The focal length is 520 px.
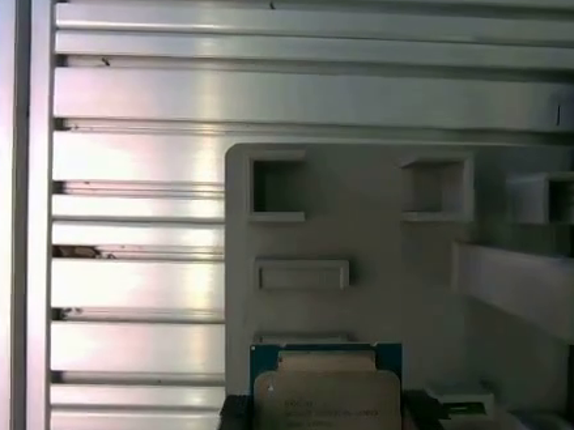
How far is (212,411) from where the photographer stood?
12.86 inches

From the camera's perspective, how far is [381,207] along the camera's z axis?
12.58 inches

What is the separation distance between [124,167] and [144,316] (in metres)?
0.094

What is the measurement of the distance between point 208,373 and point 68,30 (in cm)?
23.1

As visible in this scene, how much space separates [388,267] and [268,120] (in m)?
0.118

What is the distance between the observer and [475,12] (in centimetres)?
32.6

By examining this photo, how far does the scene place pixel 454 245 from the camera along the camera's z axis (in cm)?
31.9

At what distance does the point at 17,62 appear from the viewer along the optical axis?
0.321 m

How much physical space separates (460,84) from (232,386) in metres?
0.238

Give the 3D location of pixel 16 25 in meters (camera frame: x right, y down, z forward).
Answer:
(-0.167, -0.117, 0.320)

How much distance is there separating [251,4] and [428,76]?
0.394 feet

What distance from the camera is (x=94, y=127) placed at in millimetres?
326

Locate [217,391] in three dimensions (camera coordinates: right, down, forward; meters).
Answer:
(-0.044, 0.111, 0.326)

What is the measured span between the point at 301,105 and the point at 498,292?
0.160 m

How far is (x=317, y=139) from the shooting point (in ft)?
1.073

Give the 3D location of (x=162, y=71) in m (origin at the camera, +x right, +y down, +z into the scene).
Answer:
(-0.077, -0.090, 0.324)

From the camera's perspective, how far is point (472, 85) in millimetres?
326

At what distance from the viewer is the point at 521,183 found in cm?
30.6
